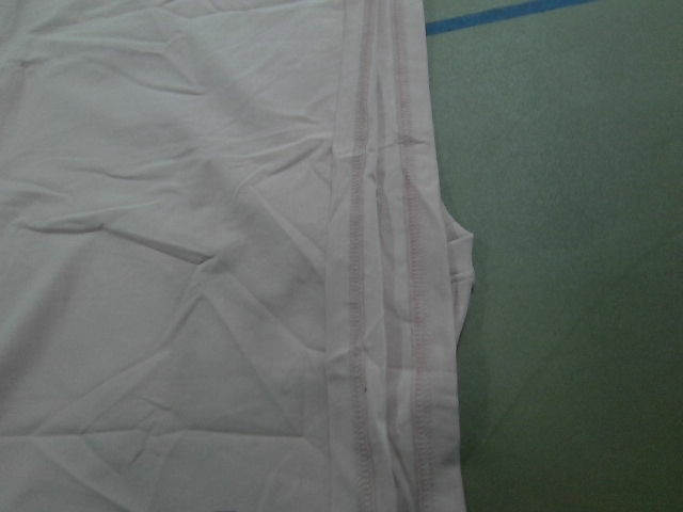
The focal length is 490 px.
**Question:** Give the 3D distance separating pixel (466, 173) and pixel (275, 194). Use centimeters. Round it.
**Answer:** 10 cm.

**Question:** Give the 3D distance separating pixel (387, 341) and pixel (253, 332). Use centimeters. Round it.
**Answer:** 7 cm.

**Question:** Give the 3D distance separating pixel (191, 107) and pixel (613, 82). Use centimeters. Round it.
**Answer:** 25 cm.

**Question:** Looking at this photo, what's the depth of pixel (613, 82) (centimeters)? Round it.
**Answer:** 27 cm.

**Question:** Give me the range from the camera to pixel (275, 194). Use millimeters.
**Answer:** 277 mm.

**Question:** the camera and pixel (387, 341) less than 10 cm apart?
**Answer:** Nope.

